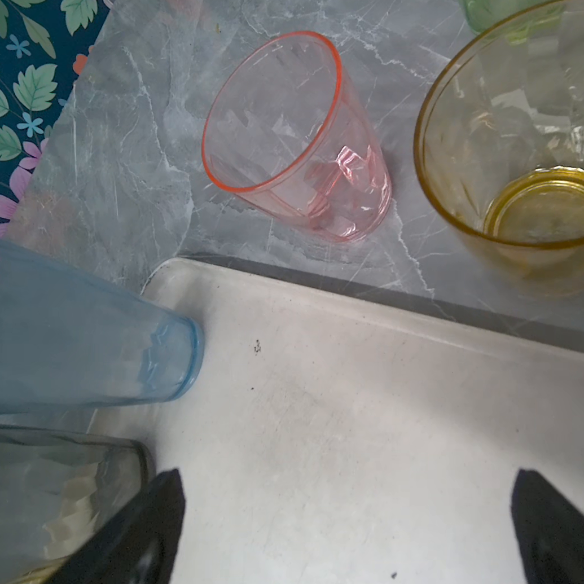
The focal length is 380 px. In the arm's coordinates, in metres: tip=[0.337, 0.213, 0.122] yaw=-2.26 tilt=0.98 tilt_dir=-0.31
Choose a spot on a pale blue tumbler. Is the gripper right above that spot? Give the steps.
Pale blue tumbler: pixel (9, 333)
Spot straight below the gripper: (447, 471)
Offset right in the picture ≈ -0.162 m
Offset up in the picture ≈ 0.056 m
Picture right, in the arm's axes = (cos(yaw), sin(yaw)) = (cos(-2.26), sin(-2.26)) = (-0.636, -0.772)
Picture up, in the arm's axes = (-sin(yaw), cos(yaw)) = (0.772, -0.636)
Move = offset right × picture right + offset up × picture up = -0.162 × (-0.636, -0.772) + 0.056 × (0.772, -0.636) = (0.146, 0.089) m
New position = tip + move = (0.337, 0.213) + (0.146, 0.089) = (0.483, 0.302) m
Length of the move = √(0.146² + 0.089²) = 0.171 m
Lined up (within 0.02 m)? 0.171 ≥ 0.02, so no
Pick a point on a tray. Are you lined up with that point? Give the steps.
Tray: pixel (351, 434)
Spot straight below the gripper: (447, 471)
Offset right in the picture ≈ -0.049 m
Offset up in the picture ≈ 0.017 m
Picture right, in the arm's axes = (cos(yaw), sin(yaw)) = (cos(-2.26), sin(-2.26)) = (-0.636, -0.772)
Picture up, in the arm's axes = (-sin(yaw), cos(yaw)) = (0.772, -0.636)
Move = offset right × picture right + offset up × picture up = -0.049 × (-0.636, -0.772) + 0.017 × (0.772, -0.636) = (0.044, 0.027) m
New position = tip + move = (0.337, 0.213) + (0.044, 0.027) = (0.381, 0.240) m
Length of the move = √(0.044² + 0.027²) = 0.052 m
Lined up (within 0.02 m)? 0.052 ≥ 0.02, so no
